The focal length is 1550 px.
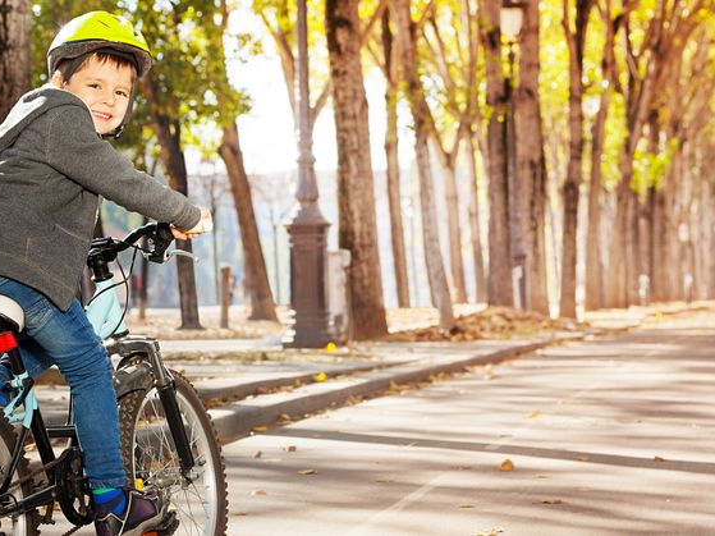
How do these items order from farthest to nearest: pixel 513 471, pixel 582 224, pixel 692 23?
pixel 582 224
pixel 692 23
pixel 513 471

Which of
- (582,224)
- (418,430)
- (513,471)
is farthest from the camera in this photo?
(582,224)

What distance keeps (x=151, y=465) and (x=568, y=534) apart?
83.0 inches

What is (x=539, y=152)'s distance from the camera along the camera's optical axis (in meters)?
30.9

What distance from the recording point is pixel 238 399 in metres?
12.4

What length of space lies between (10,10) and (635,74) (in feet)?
98.6

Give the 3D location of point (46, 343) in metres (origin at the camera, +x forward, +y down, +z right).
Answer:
(4.83, 0.24, -0.97)

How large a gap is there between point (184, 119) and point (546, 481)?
75.9ft

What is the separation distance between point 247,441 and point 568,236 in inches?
1043

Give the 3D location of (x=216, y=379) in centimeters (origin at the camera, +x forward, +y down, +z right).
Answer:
(1343, 96, -122)

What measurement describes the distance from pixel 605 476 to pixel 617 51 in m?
37.1

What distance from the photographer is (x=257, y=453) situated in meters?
9.41

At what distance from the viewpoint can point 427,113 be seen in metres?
32.5

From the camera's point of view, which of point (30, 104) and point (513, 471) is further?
point (513, 471)

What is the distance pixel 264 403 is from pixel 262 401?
34 cm

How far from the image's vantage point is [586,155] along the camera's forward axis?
54.5 m

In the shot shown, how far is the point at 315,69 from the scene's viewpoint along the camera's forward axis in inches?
1682

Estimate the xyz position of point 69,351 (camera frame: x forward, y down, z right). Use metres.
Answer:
(4.85, 0.26, -0.90)

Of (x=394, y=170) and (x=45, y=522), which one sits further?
(x=394, y=170)

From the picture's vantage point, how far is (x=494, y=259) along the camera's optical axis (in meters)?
29.8

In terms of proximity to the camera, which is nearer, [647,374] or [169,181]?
[647,374]

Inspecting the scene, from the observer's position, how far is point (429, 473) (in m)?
8.61

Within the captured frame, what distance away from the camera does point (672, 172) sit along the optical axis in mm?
54742
